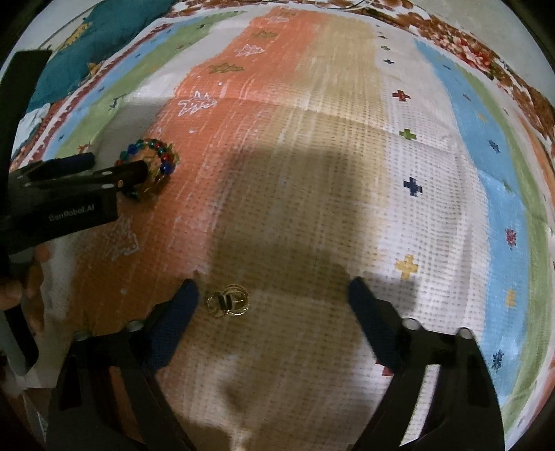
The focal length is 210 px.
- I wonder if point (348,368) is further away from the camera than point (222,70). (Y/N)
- N
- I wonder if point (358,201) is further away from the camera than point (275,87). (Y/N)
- N
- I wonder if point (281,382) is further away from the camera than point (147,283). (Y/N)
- N
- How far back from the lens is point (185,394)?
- That's 3.4in.
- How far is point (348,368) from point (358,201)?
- About 3.9in apart.
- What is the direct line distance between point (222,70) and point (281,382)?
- The distance is about 11.0in.
